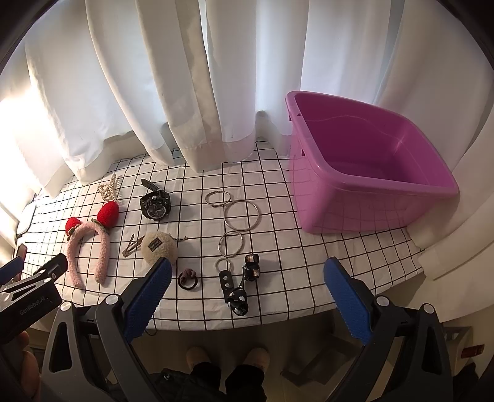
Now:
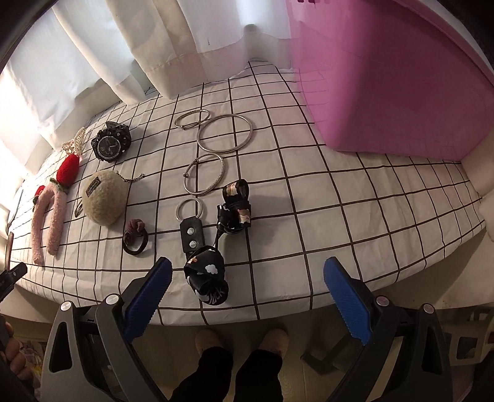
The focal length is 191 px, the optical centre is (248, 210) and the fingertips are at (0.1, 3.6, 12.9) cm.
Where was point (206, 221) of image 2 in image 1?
[233, 273]
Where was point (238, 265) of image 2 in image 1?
[251, 296]
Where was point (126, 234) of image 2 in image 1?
[182, 277]
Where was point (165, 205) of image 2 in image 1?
[206, 261]
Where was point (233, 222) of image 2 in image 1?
[251, 275]
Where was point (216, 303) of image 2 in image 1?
[241, 315]
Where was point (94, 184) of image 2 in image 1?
[156, 243]
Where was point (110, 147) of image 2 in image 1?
[156, 210]
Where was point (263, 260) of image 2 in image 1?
[264, 294]
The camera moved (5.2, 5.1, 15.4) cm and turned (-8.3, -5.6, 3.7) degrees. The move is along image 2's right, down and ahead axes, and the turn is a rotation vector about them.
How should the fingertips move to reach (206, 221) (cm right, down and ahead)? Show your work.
In image 1: (233, 273)
Lens distortion: small
With the camera's turn undone = (233, 273) rotated by (8.3, 5.6, -3.7) degrees = (255, 244)
Disparity in x = 255 - 206 = 49 px
Pixels from centre = 255 - 248 = 7 px
Depth = (focal length · move right - pixels from centre · move ahead) / disparity = (191 · 5.2 - 7 · 15.4) / 49 = (993.2 - 107.8) / 49 = 885.4 / 49 = 18.1 cm
Right of the camera = (x - centre x) · depth / focal length = (206 - 248) · 18.1 / 191 = -4.0 cm
Down from the camera = (y - centre y) · depth / focal length = (221 - 210) · 18.1 / 191 = 1.0 cm
Offset = (right, down, depth) - fingertips = (-4.0, 1.0, 18.1) - (0.1, 3.6, 12.9) = (-4.1, -2.6, 5.2) cm
Between the fingers? no
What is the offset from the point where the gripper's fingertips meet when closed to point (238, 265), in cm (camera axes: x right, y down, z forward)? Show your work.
In image 1: (251, 296)
Lens distortion: small
With the camera's turn undone = (251, 296) rotated by (8.3, 5.6, -3.7) degrees = (274, 264)
Disparity in x = 274 - 238 = 36 px
Pixels from centre = 274 - 248 = 26 px
Depth = (focal length · move right - pixels from centre · move ahead) / disparity = (191 · 5.2 - 26 · 15.4) / 36 = (993.2 - 400.4) / 36 = 592.8 / 36 = 16.5 cm
Right of the camera ≈ -0.9 cm
Down from the camera ≈ 4.9 cm
Offset = (right, down, depth) - fingertips = (-0.9, 4.9, 16.5) - (0.1, 3.6, 12.9) = (-1.0, 1.3, 3.6) cm
Between the fingers? no
